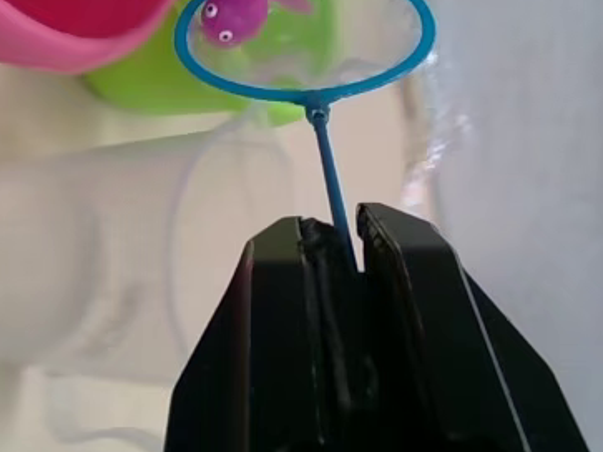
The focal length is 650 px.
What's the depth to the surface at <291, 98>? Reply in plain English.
17.4cm.

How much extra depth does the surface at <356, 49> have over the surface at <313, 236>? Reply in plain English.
Approximately 9.6cm.

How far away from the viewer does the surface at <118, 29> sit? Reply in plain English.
Roughly 19.4cm from the viewpoint.

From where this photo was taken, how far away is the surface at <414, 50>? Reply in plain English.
Depth: 18.0cm.

